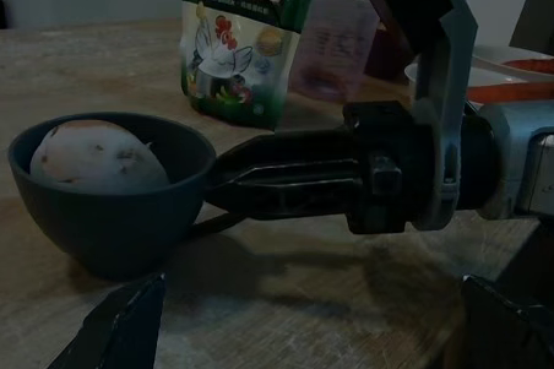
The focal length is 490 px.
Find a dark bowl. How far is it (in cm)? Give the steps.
Pixel: (118, 235)
Endpoints: (9, 163), (197, 216)
Size in pixels = √((197 - 9)² + (216 - 163)²) = 195 px
Real size ≈ 8.7 cm
Distance = focal length · real size / size in pixels = 490 · 8.7 / 195 = 21.9 cm
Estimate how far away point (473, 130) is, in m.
0.240
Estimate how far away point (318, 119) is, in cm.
51.8
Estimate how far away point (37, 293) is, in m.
0.243
